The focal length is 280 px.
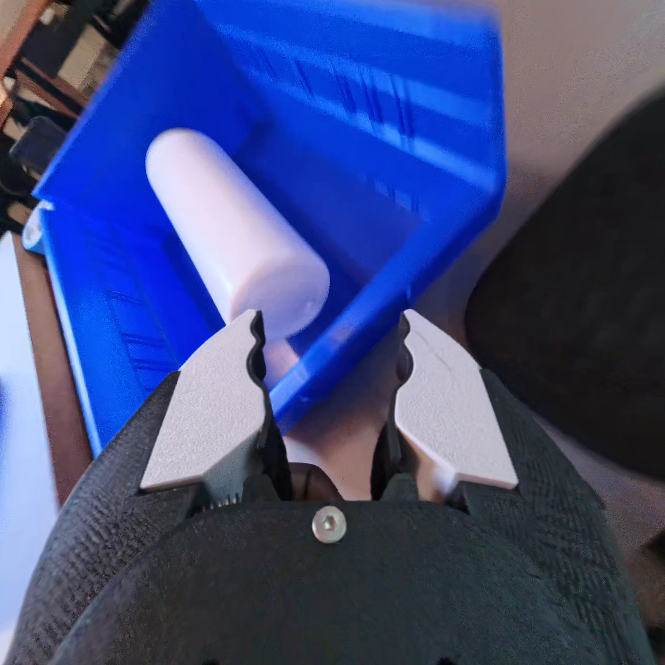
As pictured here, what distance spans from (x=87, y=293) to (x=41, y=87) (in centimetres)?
183.5

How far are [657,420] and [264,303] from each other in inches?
7.14

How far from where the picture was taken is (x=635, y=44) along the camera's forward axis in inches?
6.26

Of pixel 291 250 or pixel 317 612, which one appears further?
pixel 291 250

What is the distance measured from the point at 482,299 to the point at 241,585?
0.505 ft

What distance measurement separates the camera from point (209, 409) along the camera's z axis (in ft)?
0.25

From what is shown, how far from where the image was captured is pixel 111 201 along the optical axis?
0.895 feet

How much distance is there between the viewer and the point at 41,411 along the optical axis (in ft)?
0.91

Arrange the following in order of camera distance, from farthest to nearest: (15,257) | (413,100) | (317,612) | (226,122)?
(15,257), (226,122), (413,100), (317,612)

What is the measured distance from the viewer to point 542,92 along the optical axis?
0.18m

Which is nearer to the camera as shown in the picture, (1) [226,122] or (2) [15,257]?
(1) [226,122]

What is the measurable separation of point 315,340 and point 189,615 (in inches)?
6.62

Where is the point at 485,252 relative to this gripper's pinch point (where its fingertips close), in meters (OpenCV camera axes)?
(0.093, -0.039, 0.026)

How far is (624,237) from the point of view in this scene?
4.99 inches

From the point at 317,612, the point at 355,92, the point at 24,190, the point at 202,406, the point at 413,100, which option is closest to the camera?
the point at 317,612

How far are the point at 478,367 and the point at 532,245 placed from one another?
96 mm

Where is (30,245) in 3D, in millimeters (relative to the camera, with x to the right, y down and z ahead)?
(-477, -138, 441)

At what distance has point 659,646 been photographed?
0.11 metres

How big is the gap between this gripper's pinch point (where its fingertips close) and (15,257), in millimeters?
564

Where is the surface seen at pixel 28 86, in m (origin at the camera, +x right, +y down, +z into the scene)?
(-1.342, -1.088, 1.234)

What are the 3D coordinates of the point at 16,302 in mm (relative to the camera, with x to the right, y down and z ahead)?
(-429, -41, 378)

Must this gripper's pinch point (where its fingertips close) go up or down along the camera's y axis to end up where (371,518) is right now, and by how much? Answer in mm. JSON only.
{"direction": "down", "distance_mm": 43}

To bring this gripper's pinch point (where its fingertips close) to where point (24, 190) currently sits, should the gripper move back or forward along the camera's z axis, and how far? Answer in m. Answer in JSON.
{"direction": "forward", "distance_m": 1.350}

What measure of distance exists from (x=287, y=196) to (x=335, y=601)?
270 millimetres

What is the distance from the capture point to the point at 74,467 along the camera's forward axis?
257 millimetres

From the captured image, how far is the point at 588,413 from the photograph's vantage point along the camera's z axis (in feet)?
0.39
